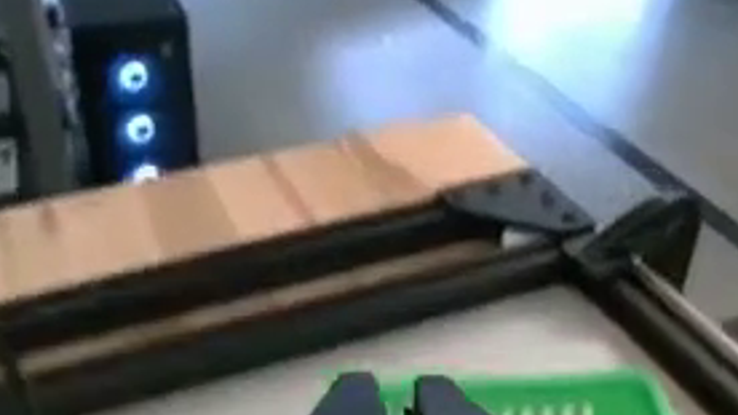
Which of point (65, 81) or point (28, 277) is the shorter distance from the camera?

In this photo, of point (65, 81) and point (28, 277), the one closer to the camera is point (28, 277).

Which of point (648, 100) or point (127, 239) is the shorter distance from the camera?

In this photo, of point (648, 100) and point (127, 239), the one closer to the camera is point (127, 239).

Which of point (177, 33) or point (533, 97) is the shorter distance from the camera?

In this photo, of point (177, 33) and point (533, 97), the one closer to the camera is point (177, 33).

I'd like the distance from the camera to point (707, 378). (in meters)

Point (707, 378) lies at roughly 0.36 m from the camera.

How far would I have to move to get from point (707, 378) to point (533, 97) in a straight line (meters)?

distance from point (707, 378) to point (533, 97) is roughly 2.17 m

